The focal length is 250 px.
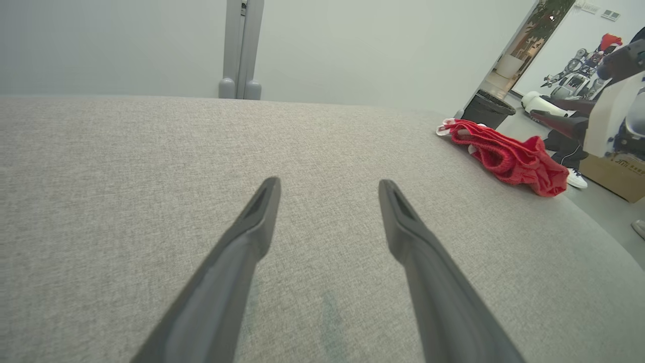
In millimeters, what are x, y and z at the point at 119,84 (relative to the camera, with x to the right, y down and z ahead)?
(-448, -193, 528)

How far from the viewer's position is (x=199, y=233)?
0.495ft

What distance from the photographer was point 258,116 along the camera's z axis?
0.951ft

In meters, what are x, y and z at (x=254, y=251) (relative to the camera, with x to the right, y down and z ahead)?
(-0.021, 0.025, 0.077)

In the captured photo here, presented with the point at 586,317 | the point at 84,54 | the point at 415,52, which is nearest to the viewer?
the point at 586,317

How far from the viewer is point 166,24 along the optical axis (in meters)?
0.495

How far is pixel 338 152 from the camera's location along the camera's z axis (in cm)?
27.0

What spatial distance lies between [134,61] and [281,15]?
344 millimetres

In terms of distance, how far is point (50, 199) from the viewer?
137 millimetres

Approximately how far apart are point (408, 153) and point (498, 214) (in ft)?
0.407

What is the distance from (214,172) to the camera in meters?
0.192

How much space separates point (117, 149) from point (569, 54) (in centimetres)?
430.5

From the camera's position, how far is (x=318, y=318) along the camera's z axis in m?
0.135

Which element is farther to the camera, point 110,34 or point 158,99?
point 110,34

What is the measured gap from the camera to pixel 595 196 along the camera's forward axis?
153.1 cm

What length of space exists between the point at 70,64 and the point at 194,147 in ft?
1.652

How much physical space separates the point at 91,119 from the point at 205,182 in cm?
12.5

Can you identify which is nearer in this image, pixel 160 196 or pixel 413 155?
pixel 160 196

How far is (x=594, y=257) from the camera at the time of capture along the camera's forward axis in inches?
11.43

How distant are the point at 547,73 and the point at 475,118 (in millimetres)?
3099

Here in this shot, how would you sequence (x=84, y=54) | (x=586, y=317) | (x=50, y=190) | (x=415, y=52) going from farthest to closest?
(x=415, y=52) → (x=84, y=54) → (x=586, y=317) → (x=50, y=190)

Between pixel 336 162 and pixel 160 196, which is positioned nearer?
pixel 160 196

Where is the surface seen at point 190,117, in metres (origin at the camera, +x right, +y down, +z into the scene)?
(-0.133, -0.055, 0.246)
